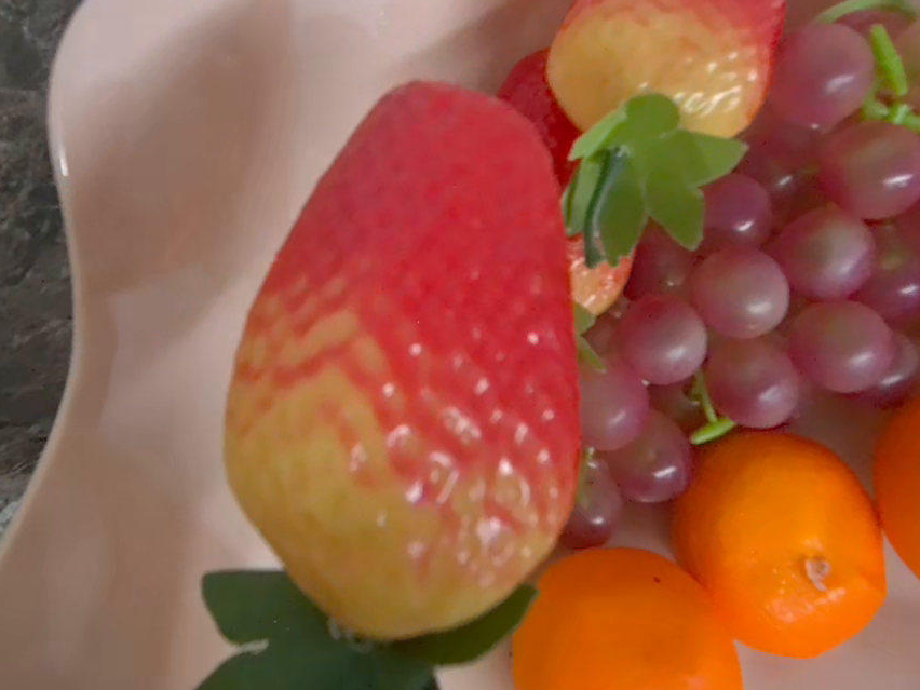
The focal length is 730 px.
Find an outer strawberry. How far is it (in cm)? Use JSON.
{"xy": [401, 407], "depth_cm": 7.3}
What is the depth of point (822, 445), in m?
0.159
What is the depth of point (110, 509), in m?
0.117
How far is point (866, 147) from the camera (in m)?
0.140
